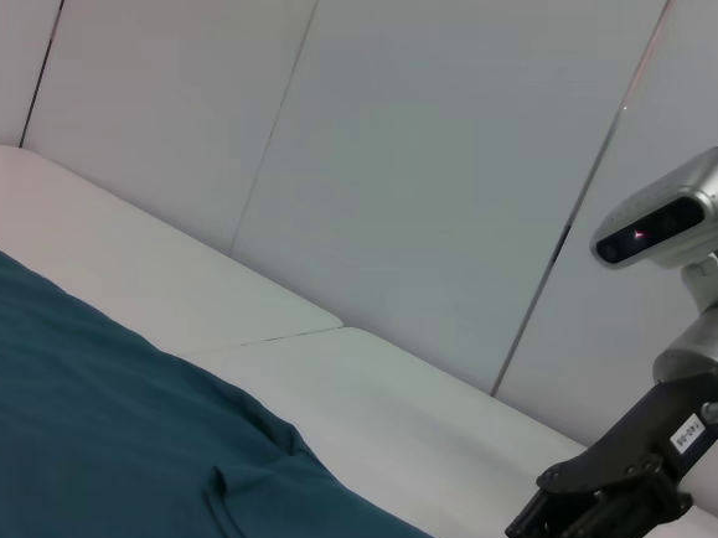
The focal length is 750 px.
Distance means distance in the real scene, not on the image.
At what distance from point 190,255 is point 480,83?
395mm

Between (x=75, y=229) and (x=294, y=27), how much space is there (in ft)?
1.19

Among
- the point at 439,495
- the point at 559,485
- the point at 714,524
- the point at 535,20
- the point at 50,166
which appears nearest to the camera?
the point at 559,485

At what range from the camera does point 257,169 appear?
972mm

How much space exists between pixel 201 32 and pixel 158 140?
15.6cm

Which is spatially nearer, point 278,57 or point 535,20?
point 535,20

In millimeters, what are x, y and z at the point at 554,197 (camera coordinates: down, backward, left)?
(-77, -814, -210)

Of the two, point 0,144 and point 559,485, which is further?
point 0,144

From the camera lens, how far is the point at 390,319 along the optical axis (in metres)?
0.90

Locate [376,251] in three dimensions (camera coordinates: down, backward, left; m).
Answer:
(-0.022, -0.903, -0.021)

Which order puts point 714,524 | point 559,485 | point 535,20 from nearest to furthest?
1. point 559,485
2. point 714,524
3. point 535,20

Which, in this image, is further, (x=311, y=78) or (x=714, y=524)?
(x=311, y=78)

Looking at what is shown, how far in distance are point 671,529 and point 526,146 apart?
0.40 metres

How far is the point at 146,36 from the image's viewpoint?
1035 millimetres

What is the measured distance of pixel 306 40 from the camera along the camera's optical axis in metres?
0.94

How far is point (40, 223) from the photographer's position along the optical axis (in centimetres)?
80.9

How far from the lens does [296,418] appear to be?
58.7 centimetres

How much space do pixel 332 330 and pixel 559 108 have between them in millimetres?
344

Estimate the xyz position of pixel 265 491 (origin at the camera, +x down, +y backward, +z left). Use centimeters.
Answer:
(13.0, -44.3, 5.4)

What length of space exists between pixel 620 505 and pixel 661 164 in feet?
1.55

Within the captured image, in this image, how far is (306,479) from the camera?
0.47 meters

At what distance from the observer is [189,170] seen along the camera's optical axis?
101.4cm

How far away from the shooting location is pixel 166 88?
1025mm
